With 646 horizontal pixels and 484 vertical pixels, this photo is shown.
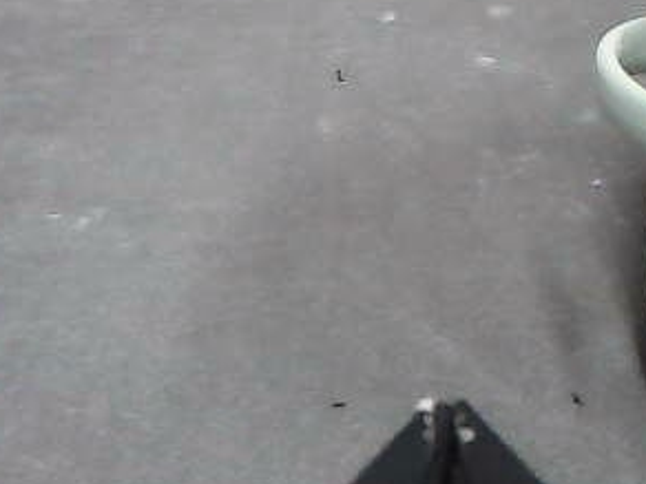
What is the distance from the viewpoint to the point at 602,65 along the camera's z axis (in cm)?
21.4

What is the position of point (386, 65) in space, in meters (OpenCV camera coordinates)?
(0.032, -0.091, 0.512)

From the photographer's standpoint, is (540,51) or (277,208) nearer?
(277,208)

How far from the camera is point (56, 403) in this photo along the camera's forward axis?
1.034 feet

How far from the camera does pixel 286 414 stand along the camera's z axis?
0.303 metres

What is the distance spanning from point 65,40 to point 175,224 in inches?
8.16

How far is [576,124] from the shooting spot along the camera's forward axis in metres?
0.447

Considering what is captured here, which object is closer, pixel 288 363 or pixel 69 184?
pixel 288 363

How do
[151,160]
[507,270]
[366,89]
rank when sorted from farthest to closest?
1. [366,89]
2. [151,160]
3. [507,270]

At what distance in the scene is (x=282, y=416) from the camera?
0.302 meters

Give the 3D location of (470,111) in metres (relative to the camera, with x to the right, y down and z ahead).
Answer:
(0.068, -0.061, 0.463)

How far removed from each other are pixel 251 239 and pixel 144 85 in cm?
15.5

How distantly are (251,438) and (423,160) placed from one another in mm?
172

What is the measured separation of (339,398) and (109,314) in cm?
9.1

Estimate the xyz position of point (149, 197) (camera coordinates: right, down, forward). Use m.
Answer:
(-0.069, -0.018, 0.412)

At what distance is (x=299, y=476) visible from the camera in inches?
11.10

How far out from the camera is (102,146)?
452mm

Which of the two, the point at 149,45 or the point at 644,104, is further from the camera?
the point at 149,45

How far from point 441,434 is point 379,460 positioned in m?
0.010

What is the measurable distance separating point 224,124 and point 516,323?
191 mm

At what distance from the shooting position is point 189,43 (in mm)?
546

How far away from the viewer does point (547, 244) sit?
36.8cm

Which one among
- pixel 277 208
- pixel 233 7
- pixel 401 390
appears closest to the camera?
pixel 401 390
